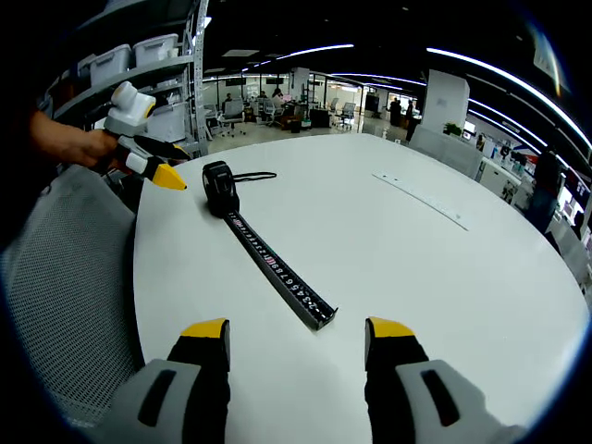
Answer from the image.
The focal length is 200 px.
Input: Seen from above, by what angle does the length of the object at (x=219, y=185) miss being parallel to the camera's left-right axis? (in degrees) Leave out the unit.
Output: 49
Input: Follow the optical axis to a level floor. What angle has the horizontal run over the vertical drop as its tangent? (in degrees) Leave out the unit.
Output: 53
